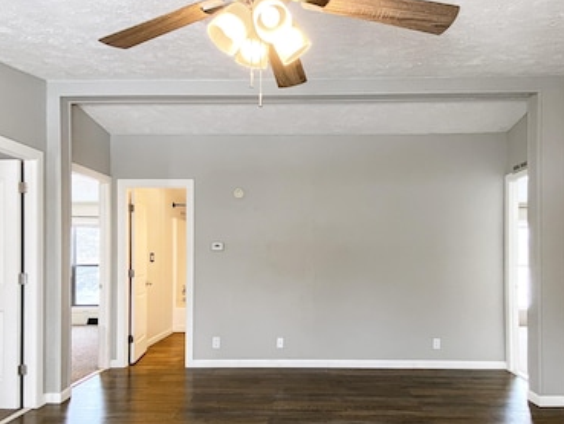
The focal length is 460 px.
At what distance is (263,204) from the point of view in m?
5.19

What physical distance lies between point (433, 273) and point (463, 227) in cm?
60

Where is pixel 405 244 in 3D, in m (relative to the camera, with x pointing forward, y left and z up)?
(5.04, -1.37, -0.37)

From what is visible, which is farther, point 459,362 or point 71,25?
point 459,362

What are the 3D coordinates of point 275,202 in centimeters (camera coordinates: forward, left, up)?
(519, 6, 8)

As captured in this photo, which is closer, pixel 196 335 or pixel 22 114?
pixel 22 114

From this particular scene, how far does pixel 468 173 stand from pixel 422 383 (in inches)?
90.8

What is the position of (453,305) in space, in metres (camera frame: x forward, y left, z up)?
(4.92, -1.88, -1.03)

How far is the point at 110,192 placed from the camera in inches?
206

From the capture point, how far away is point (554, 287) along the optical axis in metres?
3.66

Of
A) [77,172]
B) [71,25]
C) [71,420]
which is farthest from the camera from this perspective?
[77,172]

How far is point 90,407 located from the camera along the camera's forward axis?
375cm

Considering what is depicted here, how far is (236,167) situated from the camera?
5234 mm

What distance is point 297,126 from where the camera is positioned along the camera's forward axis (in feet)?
16.6

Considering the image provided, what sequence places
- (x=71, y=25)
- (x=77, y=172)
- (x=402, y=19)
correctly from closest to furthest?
(x=402, y=19) < (x=71, y=25) < (x=77, y=172)

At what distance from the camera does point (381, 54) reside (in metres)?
3.30

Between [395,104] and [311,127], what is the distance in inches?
37.1

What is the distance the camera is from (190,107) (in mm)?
4705

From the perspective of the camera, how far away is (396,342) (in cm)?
493

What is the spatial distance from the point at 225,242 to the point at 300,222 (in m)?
0.86

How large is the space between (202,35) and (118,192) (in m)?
2.70

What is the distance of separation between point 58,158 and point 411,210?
11.4ft
